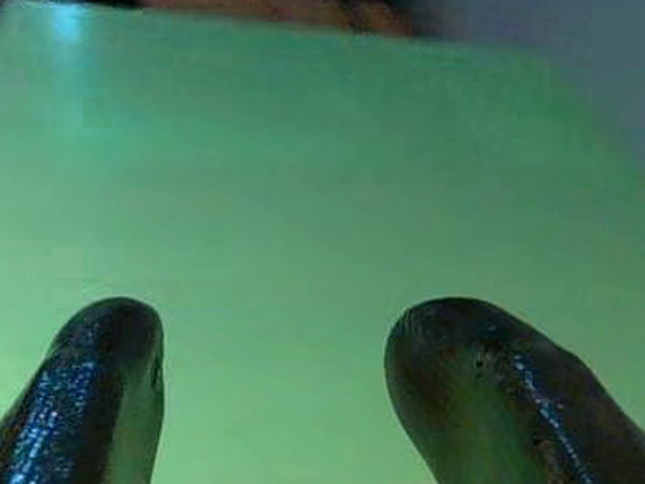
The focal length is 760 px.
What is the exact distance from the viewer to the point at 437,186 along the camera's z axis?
0.46 m

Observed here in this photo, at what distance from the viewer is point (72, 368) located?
0.07 meters

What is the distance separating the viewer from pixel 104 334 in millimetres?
81

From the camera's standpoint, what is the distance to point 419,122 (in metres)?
0.52

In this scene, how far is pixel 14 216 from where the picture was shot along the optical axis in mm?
372

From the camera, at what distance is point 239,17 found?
2.795 ft

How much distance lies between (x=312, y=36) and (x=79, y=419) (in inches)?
23.13

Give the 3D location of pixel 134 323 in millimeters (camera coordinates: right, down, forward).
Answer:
(-23, 10, 86)

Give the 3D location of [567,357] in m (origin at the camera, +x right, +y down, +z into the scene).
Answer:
(0.025, 0.012, 0.081)

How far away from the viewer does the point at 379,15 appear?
0.90m

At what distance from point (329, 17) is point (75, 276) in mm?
613

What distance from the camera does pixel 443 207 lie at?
0.44 meters

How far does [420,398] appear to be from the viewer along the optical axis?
0.317ft

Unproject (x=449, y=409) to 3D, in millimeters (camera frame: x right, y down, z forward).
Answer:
(14, 20, 89)

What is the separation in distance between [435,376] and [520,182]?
402 mm
